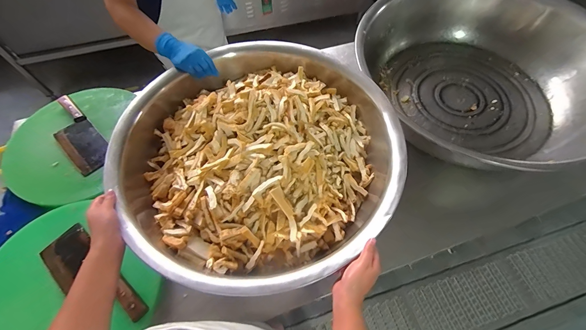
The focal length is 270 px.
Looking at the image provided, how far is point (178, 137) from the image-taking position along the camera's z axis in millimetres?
711

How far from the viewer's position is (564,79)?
88.6 cm

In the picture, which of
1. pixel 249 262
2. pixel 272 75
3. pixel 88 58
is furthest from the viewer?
pixel 88 58

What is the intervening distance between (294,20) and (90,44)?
1.581 metres

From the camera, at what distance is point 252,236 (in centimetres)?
55.7

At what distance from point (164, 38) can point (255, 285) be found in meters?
0.671

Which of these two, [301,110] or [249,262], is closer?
[249,262]

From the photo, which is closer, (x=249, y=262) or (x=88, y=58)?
(x=249, y=262)

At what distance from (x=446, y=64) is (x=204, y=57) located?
89.7 centimetres

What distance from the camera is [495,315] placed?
1.436m

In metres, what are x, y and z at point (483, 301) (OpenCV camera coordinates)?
(1.038, 0.743, 1.464)

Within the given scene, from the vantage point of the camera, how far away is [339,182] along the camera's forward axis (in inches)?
25.85

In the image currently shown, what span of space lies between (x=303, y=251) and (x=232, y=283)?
0.589 feet

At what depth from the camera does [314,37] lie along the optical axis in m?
2.397

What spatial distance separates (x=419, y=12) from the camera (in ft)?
3.179

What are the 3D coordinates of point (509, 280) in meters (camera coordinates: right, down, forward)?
(1.237, 0.661, 1.539)

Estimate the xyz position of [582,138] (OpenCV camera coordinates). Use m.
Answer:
(0.753, -0.068, 0.698)

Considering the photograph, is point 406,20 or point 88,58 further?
point 88,58

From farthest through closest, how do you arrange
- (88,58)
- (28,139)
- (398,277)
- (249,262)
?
(88,58) → (398,277) → (28,139) → (249,262)

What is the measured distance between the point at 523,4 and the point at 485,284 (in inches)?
54.84

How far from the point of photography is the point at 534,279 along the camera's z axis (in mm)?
1571

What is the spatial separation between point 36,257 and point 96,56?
6.402 ft

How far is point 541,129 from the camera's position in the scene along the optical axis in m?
0.887
